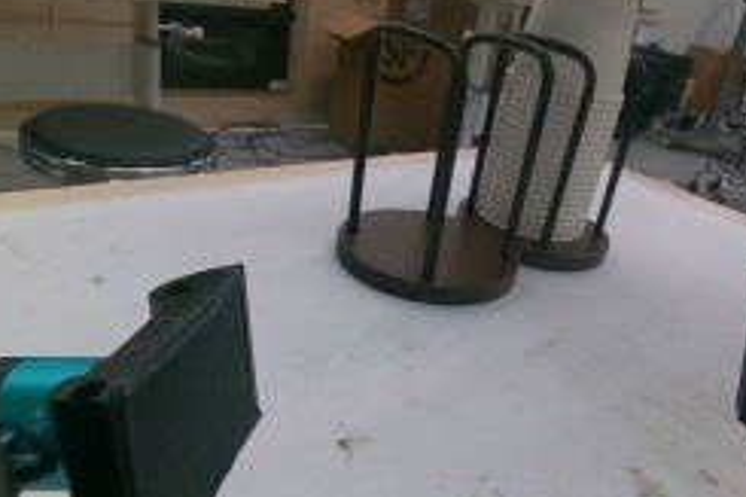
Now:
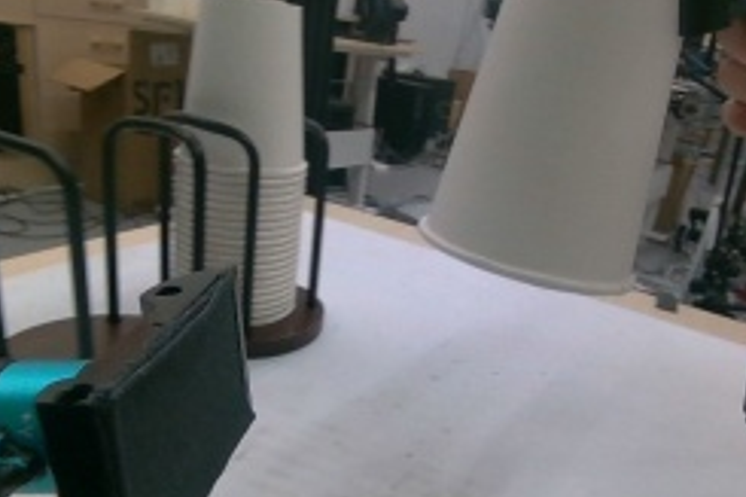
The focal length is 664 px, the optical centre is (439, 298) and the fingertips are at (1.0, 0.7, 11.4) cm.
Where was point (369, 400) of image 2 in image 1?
[658, 325]
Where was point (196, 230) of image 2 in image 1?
[529, 142]
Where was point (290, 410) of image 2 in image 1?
[587, 319]
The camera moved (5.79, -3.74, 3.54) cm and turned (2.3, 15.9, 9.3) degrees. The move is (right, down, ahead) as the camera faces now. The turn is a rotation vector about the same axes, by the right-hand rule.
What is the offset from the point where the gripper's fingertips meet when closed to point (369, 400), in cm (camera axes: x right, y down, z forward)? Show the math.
Same point in image 1: (658, 325)
Lens distortion: small
Without the rotation = (658, 325) rotated by (-2.3, -15.9, -9.3) degrees = (471, 330)
Parallax in x = 471 - 369 = 102 px
Pixels from centre = 471 - 439 = 32 px
Depth = (focal length * move right - pixels from centre * move ahead) / parallax = (664 * 5.79 - 32 * 3.54) / 102 = (3844.56 - 113.28) / 102 = 3731.28 / 102 = 36.6 cm
Right of the camera = (x - centre x) * depth / focal length = (369 - 439) * 36.6 / 664 = -3.9 cm
Down from the camera = (y - centre y) * depth / focal length = (400 - 298) * 36.6 / 664 = 5.6 cm
Offset = (right, down, depth) - fingertips = (-3.9, 5.6, 36.6) - (1.0, 0.7, 11.4) = (-4.9, 4.9, 25.2) cm
Would closing now pinch that exact spot? no
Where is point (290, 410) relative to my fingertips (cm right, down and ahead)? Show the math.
Same point in image 1: (587, 319)
Lens distortion: small
Without the rotation = (587, 319) rotated by (-2.3, -15.9, -9.3) degrees = (405, 336)
Parallax in x = 405 - 290 = 115 px
Pixels from centre = 405 - 439 = -34 px
Depth = (focal length * move right - pixels from centre * move ahead) / parallax = (664 * 5.79 - (-34) * 3.54) / 115 = (3844.56 - (-120.36)) / 115 = 3964.92 / 115 = 34.5 cm
Right of the camera = (x - centre x) * depth / focal length = (290 - 439) * 34.5 / 664 = -7.7 cm
Down from the camera = (y - centre y) * depth / focal length = (410 - 298) * 34.5 / 664 = 5.8 cm
Offset = (right, down, depth) - fingertips = (-7.7, 5.8, 34.5) - (1.0, 0.7, 11.4) = (-8.7, 5.1, 23.1) cm
Would closing now pinch that exact spot? no
